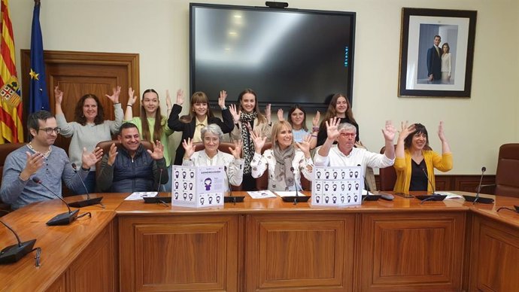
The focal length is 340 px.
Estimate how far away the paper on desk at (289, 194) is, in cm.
249.6
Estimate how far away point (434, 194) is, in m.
2.402
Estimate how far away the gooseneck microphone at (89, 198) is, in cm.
211.1
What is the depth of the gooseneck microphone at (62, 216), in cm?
171.8
